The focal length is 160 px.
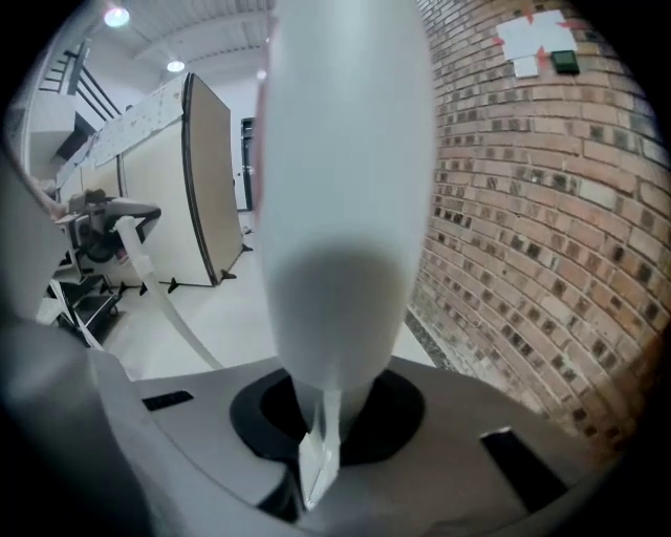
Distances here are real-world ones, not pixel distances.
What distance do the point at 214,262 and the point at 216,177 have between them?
0.835 metres

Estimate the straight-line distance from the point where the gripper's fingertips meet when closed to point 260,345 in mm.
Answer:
934

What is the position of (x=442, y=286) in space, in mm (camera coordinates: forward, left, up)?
(719, -590, -108)

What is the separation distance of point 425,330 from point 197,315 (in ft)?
5.233

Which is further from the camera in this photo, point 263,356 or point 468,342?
point 263,356

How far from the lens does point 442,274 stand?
2.353ft

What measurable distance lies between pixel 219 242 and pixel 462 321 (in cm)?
195.3

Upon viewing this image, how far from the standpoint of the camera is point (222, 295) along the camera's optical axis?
120.3cm

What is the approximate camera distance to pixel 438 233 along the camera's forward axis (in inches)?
28.32

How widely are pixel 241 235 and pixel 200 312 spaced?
49.93 inches

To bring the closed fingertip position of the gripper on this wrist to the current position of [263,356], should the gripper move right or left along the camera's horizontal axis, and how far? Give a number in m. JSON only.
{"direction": "left", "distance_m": 0.364}

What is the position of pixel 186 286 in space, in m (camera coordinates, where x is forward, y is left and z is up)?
(1.240, 1.427, -0.206)

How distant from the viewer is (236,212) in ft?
5.883

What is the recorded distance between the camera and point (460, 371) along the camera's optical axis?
0.560 meters

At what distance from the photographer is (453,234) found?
63.1 centimetres

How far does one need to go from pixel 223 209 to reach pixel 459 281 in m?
2.037

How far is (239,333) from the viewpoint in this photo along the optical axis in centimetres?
89.8

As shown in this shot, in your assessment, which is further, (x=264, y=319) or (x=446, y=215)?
(x=264, y=319)

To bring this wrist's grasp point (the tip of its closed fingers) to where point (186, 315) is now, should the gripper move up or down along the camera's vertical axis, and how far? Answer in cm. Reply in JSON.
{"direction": "down", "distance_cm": 33.2}

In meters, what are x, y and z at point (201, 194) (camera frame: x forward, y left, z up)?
(1.019, 1.050, 0.587)

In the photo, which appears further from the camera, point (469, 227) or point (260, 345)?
point (260, 345)

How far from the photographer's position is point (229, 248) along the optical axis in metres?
1.591

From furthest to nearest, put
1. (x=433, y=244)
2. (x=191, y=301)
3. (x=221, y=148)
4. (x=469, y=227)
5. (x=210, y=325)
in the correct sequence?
(x=221, y=148), (x=191, y=301), (x=210, y=325), (x=433, y=244), (x=469, y=227)

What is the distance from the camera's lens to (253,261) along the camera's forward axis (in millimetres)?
1767

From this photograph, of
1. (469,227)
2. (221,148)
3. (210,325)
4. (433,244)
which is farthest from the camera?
(221,148)

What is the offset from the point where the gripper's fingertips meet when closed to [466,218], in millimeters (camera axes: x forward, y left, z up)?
(446, -605, 262)

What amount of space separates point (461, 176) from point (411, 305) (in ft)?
2.641
